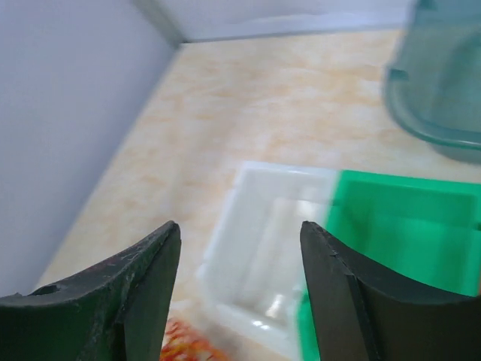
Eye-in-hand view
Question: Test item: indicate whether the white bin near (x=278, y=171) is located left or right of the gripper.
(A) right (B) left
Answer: (A) right

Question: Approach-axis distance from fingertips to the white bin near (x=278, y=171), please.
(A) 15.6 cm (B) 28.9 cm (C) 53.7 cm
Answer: (A) 15.6 cm

